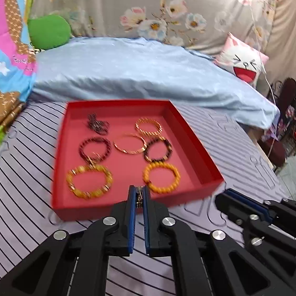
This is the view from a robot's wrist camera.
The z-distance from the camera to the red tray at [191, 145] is 0.304 meters.
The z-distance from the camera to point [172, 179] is 0.272 meters.
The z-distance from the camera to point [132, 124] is 0.364 meters.
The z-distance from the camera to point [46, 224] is 0.175 meters.
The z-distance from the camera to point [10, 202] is 0.175 meters.
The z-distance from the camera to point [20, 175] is 0.213 meters.
